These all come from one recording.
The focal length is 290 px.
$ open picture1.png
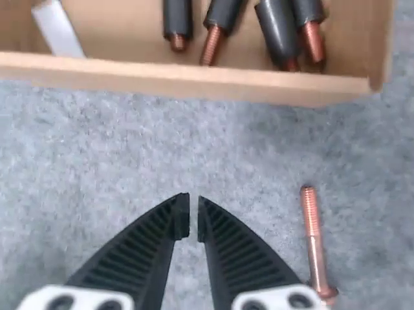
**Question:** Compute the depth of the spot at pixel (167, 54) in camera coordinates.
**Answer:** Approx. 181 mm.

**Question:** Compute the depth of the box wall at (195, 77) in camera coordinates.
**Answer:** Approx. 115 mm.

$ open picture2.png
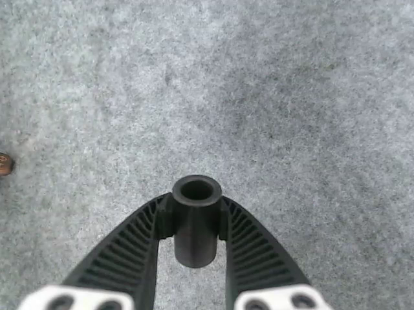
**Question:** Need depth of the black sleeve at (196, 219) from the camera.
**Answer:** Approx. 115 mm.

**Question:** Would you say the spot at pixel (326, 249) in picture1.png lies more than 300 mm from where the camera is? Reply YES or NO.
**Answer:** NO.

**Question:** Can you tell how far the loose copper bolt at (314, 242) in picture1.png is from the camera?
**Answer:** Approx. 180 mm.

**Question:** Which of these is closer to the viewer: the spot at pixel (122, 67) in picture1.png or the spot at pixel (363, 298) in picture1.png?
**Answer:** The spot at pixel (122, 67) in picture1.png.

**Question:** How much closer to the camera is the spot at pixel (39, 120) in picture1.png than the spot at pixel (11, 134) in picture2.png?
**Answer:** 42 mm.

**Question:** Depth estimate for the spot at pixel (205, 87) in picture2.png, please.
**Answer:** Approx. 201 mm.

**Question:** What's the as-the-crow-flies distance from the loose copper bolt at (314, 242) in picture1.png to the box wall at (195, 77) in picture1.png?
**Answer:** Approx. 127 mm.

